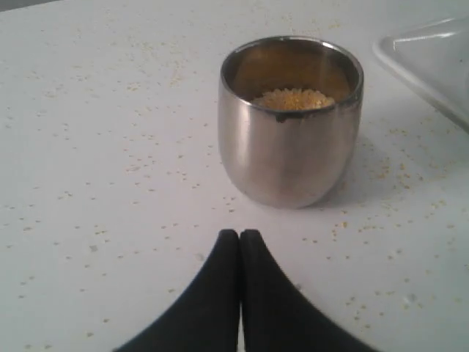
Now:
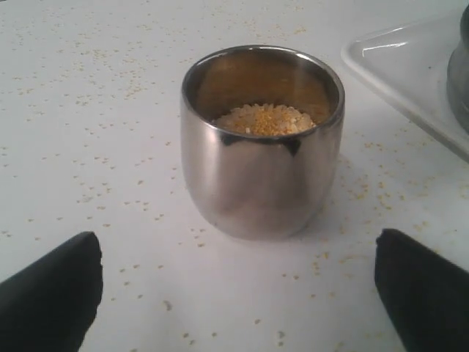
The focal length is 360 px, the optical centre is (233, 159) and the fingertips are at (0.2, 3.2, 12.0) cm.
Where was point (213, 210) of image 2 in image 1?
[243, 178]
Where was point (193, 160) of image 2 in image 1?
[228, 134]
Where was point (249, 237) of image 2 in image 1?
[275, 204]
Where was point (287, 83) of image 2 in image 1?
[313, 69]
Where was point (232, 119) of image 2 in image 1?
[263, 101]
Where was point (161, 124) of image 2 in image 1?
[200, 108]
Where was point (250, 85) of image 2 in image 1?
[281, 72]
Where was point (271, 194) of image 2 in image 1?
[294, 164]
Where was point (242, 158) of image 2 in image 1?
[269, 130]
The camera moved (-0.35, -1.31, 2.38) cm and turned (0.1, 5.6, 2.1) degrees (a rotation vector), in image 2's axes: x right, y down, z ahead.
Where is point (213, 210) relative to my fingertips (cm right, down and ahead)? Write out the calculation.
Same point in image 1: (243, 178)
Lens distortion: small
With the camera's turn undone = (243, 178) rotated by (-0.1, -5.6, -2.1) degrees = (208, 179)
Disparity in y = 179 - 210 = -31 px
Pixels from centre = 179 - 159 = 20 px
Depth = (focal length · move down - pixels from centre · move ahead) / disparity = (360 · (-1.31) - 20 · 2.38) / (-31) = (-471.6 - 47.6) / (-31) = -519.2 / (-31) = 16.7 cm
Right of the camera = (x - centre x) · depth / focal length = (213 - 233) · 16.7 / 360 = -0.9 cm
Down from the camera = (y - centre y) · depth / focal length = (210 - 159) · 16.7 / 360 = 2.4 cm
Offset = (right, down, depth) - fingertips = (-0.9, 2.4, 16.7) - (0.2, 3.2, 12.0) = (-1.1, -0.8, 4.7) cm
Would closing now pinch that exact spot? no
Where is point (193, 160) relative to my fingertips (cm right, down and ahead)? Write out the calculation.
Same point in image 1: (228, 134)
Lens distortion: small
With the camera's turn undone = (228, 134) rotated by (-0.1, -5.6, -2.1) degrees = (192, 135)
Disparity in y = 135 - 160 = -25 px
Pixels from centre = 135 - 159 = -24 px
Depth = (focal length · move down - pixels from centre · move ahead) / disparity = (360 · (-1.31) - (-24) · 2.38) / (-25) = (-471.6 - (-57.12)) / (-25) = -414.48 / (-25) = 16.6 cm
Right of the camera = (x - centre x) · depth / focal length = (193 - 233) · 16.6 / 360 = -1.8 cm
Down from the camera = (y - centre y) · depth / focal length = (160 - 159) · 16.6 / 360 = 0.0 cm
Offset = (right, down, depth) - fingertips = (-1.8, 0.0, 16.6) - (0.2, 3.2, 12.0) = (-2.0, -3.2, 4.6) cm
Would closing now pinch that exact spot? no
